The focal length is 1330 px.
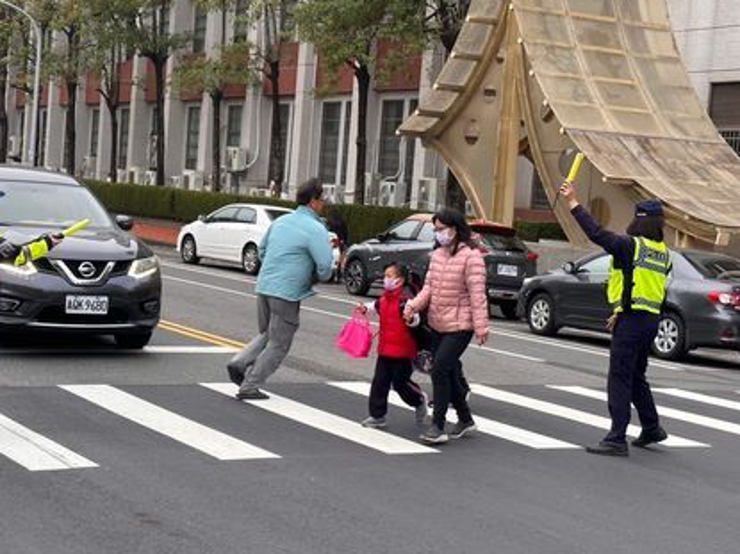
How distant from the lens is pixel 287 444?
9.25 meters

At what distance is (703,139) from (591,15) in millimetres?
3488

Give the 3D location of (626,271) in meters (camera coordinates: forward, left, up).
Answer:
(9.79, -1.89, 0.04)

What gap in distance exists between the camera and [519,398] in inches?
491

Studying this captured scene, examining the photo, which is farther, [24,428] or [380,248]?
[380,248]

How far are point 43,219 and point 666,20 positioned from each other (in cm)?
1764

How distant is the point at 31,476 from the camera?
305 inches

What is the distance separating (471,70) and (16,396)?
60.9 feet

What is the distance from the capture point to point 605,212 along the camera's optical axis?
2593 cm

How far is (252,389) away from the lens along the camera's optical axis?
11.1 meters

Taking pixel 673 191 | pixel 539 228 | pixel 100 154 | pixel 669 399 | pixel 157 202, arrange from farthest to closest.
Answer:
pixel 100 154 > pixel 157 202 > pixel 539 228 > pixel 673 191 > pixel 669 399

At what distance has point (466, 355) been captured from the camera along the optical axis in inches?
615

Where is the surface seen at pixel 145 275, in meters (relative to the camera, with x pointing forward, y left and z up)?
(12.96, 2.20, 0.02)

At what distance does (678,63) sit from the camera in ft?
89.0

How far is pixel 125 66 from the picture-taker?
59350mm

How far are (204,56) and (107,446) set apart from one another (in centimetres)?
3736

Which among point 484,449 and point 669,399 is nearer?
point 484,449

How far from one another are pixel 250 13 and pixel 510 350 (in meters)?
22.6

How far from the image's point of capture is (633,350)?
32.0 feet

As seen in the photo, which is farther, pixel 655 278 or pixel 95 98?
pixel 95 98

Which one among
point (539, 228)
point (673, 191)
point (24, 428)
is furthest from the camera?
point (539, 228)

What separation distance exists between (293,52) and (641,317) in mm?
37056

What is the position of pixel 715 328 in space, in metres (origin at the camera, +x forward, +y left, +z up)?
(17.56, -4.55, -0.68)
